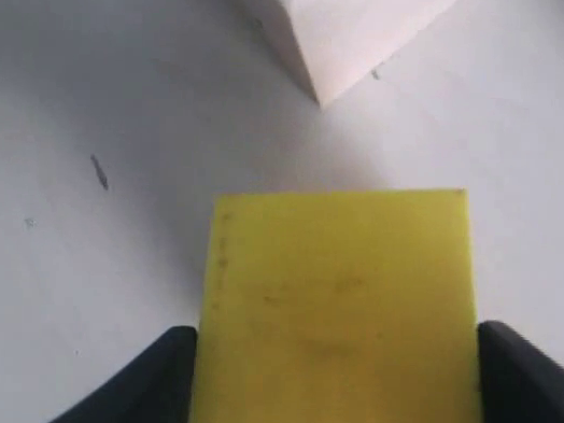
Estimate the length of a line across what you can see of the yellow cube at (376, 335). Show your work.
Actual span ≈ 5.6 cm
Opposite edges: (199, 335), (475, 335)
Apparent span = 475 − 199 = 276 px
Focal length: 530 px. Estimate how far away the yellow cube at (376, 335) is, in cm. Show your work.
Depth = focal length × actual span / apparent span = 530 × 5.6 / 276 = 10.8 cm
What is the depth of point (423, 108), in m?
0.19
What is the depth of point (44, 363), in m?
0.20
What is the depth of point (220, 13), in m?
0.20
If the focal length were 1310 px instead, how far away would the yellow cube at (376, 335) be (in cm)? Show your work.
Depth = focal length × actual span / apparent span = 1310 × 5.6 / 276 = 26.6 cm
